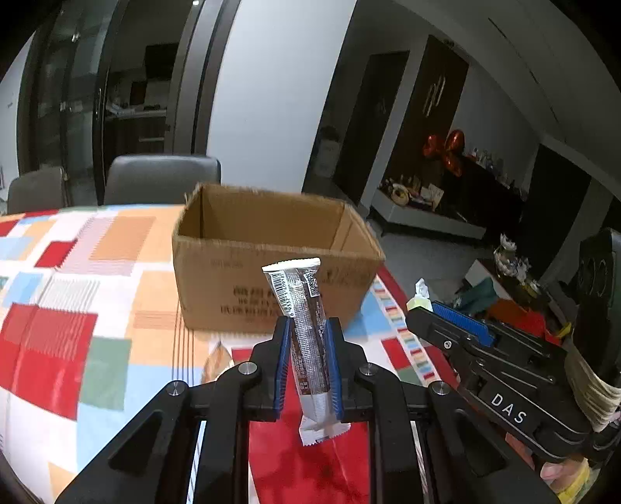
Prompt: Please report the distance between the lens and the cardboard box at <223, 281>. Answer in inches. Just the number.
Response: 9.6

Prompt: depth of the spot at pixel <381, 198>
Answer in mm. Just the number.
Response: 2345

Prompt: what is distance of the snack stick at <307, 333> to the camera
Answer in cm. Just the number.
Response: 12.0

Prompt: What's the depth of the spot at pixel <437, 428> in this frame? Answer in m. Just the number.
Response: 0.051

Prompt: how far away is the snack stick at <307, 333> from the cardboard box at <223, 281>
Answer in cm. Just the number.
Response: 15.4

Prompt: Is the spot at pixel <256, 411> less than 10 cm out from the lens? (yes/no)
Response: yes

